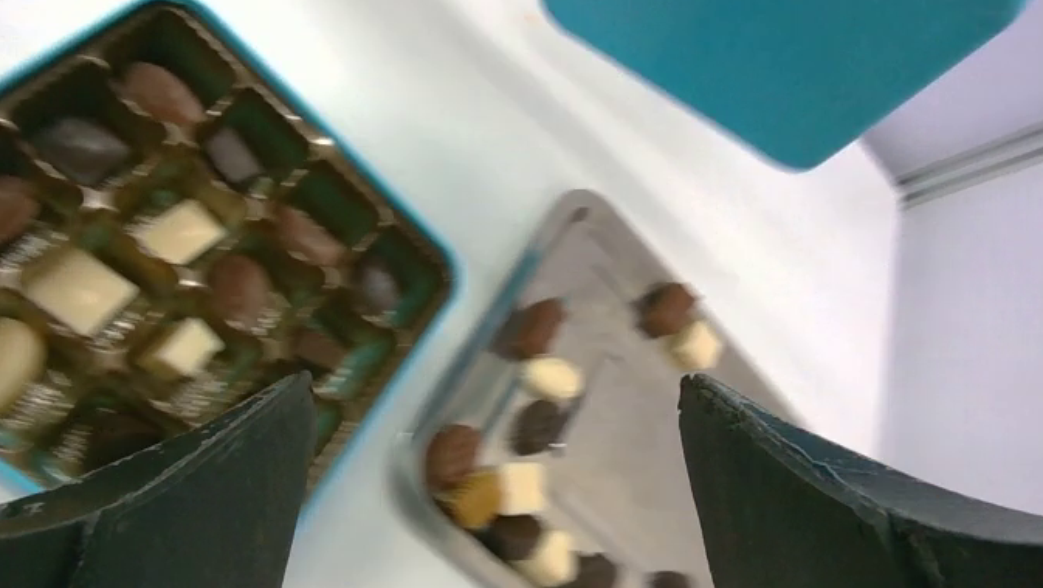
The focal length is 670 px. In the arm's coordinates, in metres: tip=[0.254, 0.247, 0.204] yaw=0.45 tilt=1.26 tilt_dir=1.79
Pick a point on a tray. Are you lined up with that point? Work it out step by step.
Tray: at (42, 433)
Spot straight below the gripper: (236, 451)
Gap right in the image ≈ -0.075 m
Gap up in the image ≈ 0.001 m
Image right, in the arm's axes = (cos(yaw), sin(yaw)) = (cos(0.45), sin(0.45)) = (0.900, 0.435)
Image up, in the arm's axes = (-sin(yaw), cos(yaw)) = (-0.435, 0.900)
Move = gap right * image right + gap up * image up = -0.075 * (0.900, 0.435) + 0.001 * (-0.435, 0.900) = (-0.068, -0.032) m
New position = tip + move = (0.254, 0.247) + (-0.068, -0.032) = (0.186, 0.215) m
Length of the move = sqrt((-0.068)^2 + (-0.032)^2) = 0.075 m
Lined up (within 0.02 m)? 0.075 >= 0.02, so no
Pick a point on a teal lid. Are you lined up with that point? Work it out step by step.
Teal lid: at (791, 30)
Spot straight below the gripper: (236, 451)
Gap right in the image ≈ 0.144 m
Gap up in the image ≈ 0.164 m
Image right, in the arm's axes = (cos(yaw), sin(yaw)) = (cos(0.45), sin(0.45)) = (0.900, 0.435)
Image up, in the arm's axes = (-sin(yaw), cos(yaw)) = (-0.435, 0.900)
Move = gap right * image right + gap up * image up = 0.144 * (0.900, 0.435) + 0.164 * (-0.435, 0.900) = (0.058, 0.210) m
New position = tip + move = (0.254, 0.247) + (0.058, 0.210) = (0.312, 0.457) m
Length of the move = sqrt(0.058^2 + 0.210^2) = 0.218 m
Lined up (within 0.02 m)? 0.218 >= 0.02, so no
